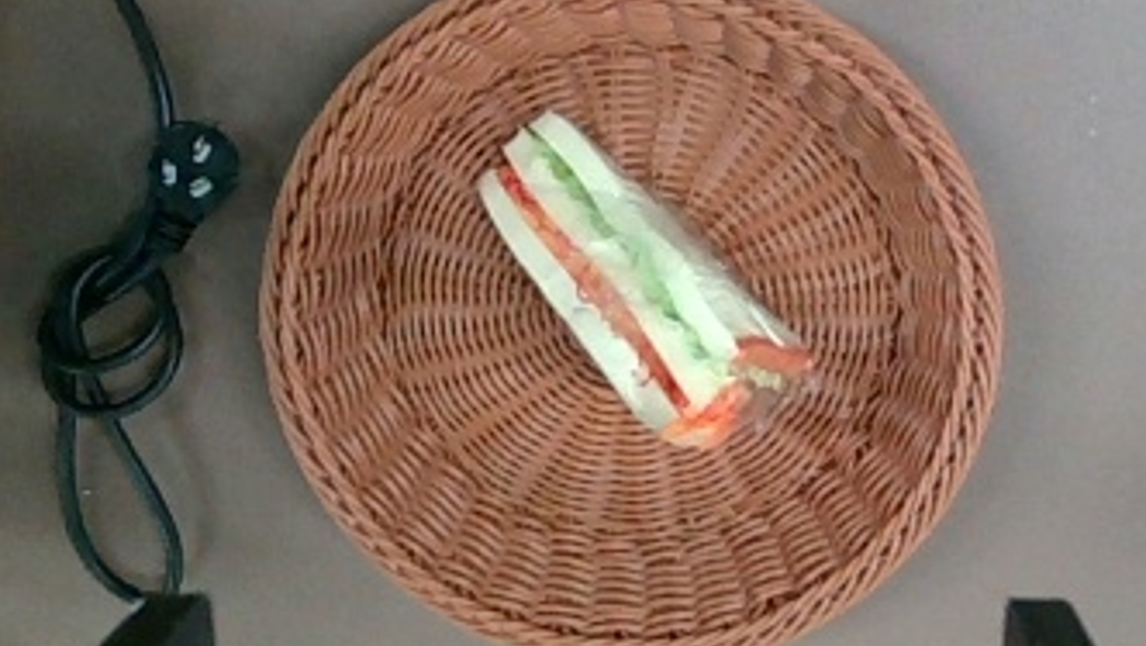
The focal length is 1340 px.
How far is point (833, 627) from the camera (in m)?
0.615
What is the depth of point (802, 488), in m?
0.585
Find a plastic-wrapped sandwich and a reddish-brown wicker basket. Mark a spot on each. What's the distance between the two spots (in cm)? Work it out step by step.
Plastic-wrapped sandwich: pixel (692, 350), depth ~ 47.4 cm
Reddish-brown wicker basket: pixel (460, 437), depth ~ 59.0 cm
Offset in the image plane ~ 11.7 cm
Depth offset = 59.0 - 47.4 = 11.6 cm
Total distance = sqrt(offset in the image plane**2 + depth offset**2) = sqrt(11.7**2 + 11.6**2) = 16.5 cm
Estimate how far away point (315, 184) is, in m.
0.525
